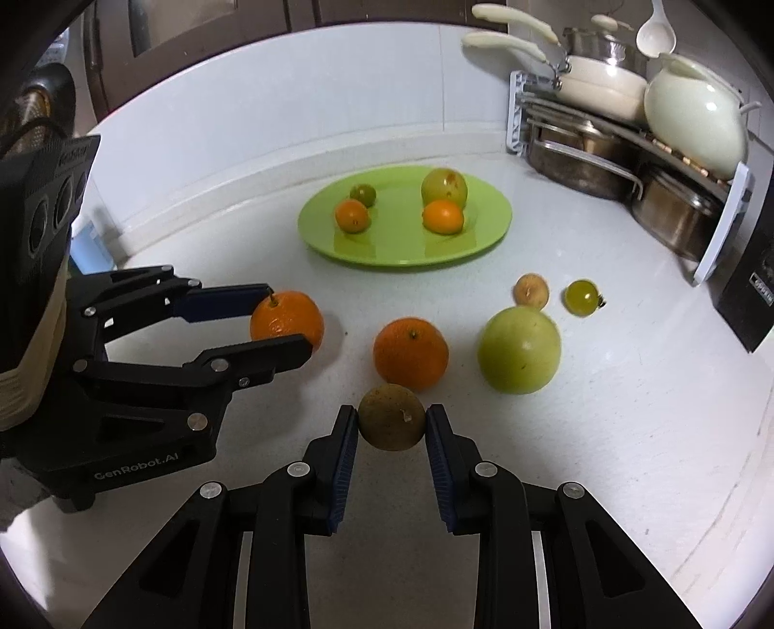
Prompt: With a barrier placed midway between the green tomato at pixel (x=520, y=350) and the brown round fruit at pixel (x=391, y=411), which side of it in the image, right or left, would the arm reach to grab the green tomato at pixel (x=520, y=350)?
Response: right

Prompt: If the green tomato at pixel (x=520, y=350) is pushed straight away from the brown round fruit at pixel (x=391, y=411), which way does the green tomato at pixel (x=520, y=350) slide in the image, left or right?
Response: right

